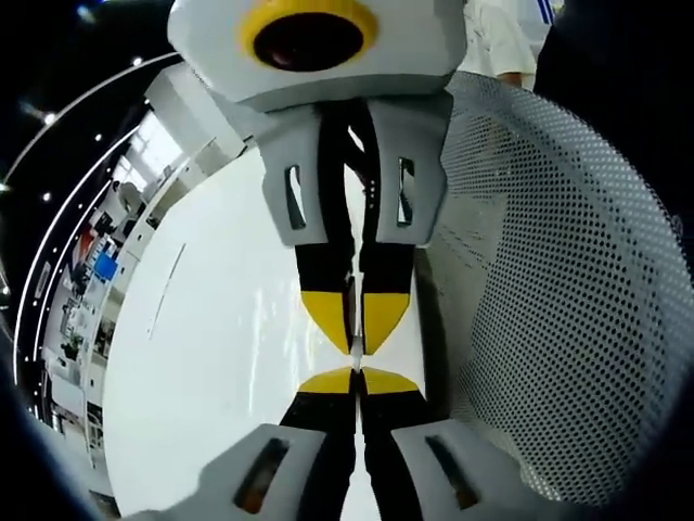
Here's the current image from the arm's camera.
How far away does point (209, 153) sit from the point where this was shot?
I'd say 299.2cm.
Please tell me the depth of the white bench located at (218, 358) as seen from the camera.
It's 25.6cm away.
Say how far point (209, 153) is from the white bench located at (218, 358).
Just about 403.2cm.
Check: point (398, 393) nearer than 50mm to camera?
no
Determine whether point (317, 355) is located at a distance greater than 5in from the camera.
yes
